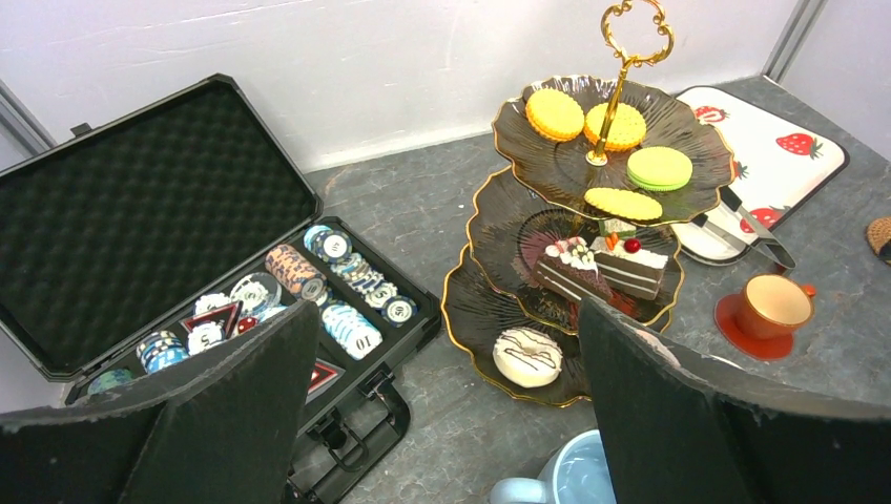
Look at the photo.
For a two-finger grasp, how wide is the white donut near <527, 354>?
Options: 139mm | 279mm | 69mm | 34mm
69mm
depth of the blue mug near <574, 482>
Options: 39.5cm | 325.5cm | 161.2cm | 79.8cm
39.5cm
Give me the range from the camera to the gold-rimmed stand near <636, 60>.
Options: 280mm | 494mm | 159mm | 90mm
280mm
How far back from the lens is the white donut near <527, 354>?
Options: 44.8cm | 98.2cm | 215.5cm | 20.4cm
44.8cm
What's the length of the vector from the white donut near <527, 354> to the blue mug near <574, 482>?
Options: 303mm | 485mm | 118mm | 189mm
118mm
